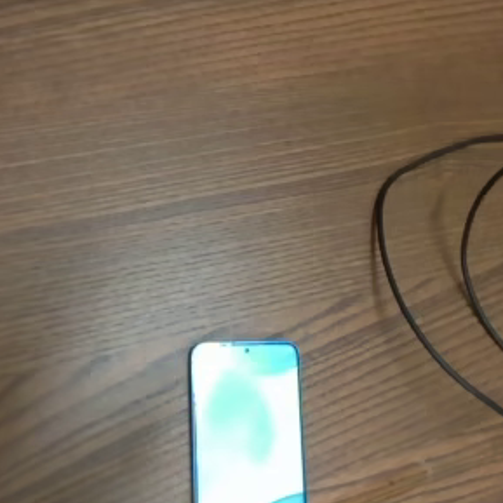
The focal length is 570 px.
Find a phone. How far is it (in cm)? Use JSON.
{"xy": [248, 423], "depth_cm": 37.5}
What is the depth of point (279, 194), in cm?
42.1
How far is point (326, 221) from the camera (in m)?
0.428
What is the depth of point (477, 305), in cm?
45.0
